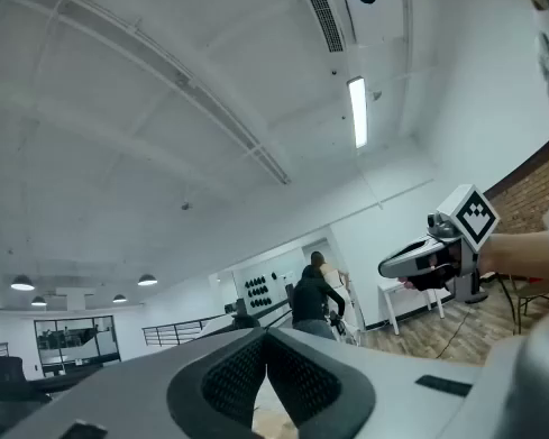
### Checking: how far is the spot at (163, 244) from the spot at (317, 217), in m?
4.69 m.

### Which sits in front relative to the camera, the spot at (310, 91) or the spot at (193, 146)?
The spot at (310, 91).

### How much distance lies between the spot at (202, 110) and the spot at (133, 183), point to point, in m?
2.04 m.

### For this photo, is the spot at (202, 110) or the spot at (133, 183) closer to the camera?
The spot at (202, 110).

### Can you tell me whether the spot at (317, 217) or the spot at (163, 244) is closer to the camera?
The spot at (317, 217).

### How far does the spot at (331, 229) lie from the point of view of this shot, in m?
3.42 m.

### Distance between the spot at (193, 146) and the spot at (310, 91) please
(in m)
2.01 m.

